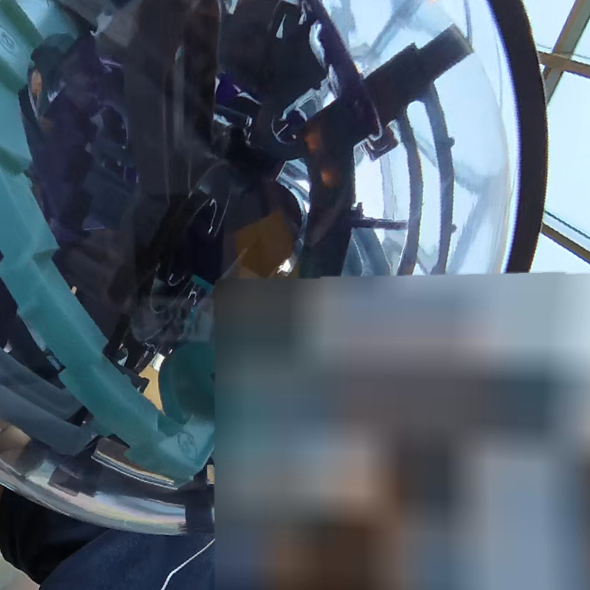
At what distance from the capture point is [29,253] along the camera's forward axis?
0.237 ft

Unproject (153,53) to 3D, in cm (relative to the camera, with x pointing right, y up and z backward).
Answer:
(-2.6, 3.9, -9.0)

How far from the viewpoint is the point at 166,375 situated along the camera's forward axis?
0.084m

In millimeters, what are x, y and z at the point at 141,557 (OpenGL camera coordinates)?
(-117, -197, -318)

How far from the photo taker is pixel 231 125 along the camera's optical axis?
9.4 centimetres

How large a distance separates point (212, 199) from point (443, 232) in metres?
0.050

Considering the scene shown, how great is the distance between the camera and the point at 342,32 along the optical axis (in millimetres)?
104

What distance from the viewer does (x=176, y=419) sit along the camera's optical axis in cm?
8.4

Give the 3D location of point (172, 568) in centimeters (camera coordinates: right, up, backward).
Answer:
(-9.4, -20.6, -32.1)

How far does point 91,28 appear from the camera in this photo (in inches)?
3.52

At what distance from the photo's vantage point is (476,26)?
11.6cm

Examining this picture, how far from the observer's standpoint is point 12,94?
0.081m

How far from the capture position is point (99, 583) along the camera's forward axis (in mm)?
301
